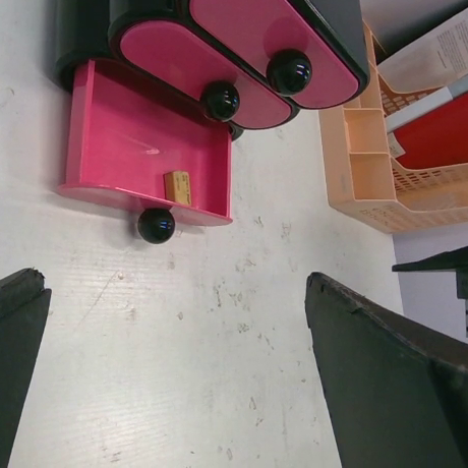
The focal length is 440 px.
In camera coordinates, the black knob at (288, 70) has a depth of 0.287 m.
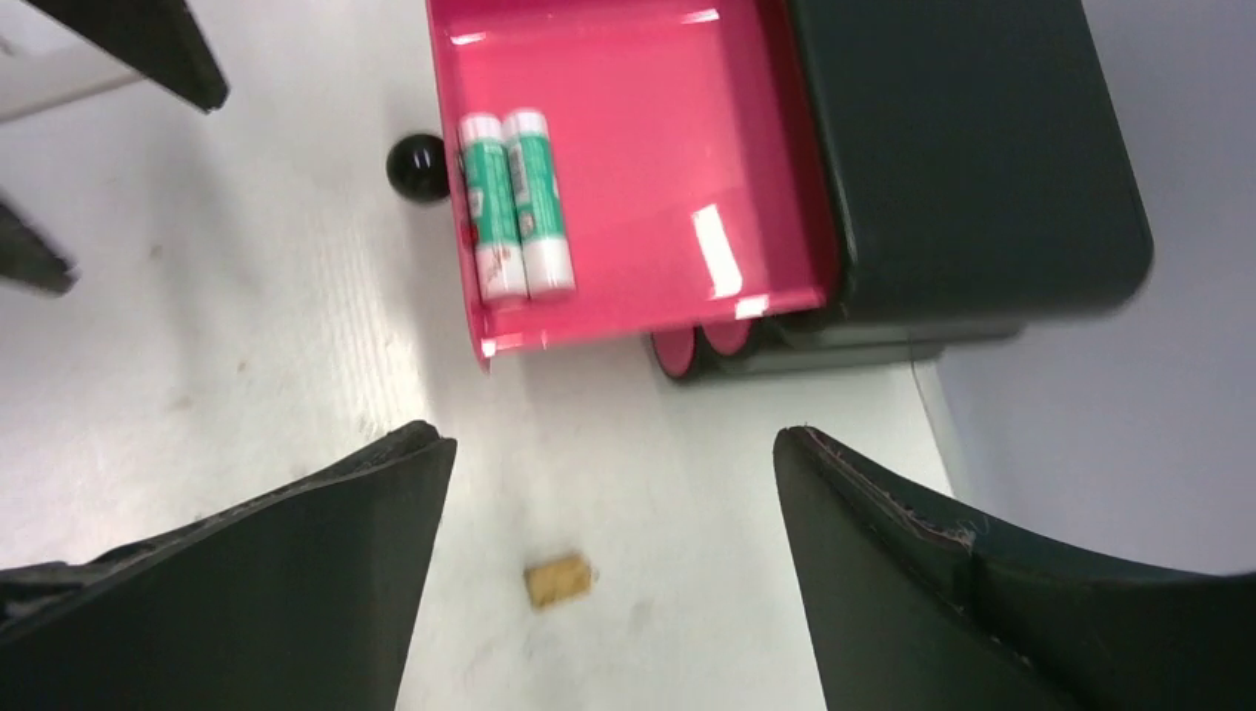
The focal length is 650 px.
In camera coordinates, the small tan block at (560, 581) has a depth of 0.344 m.
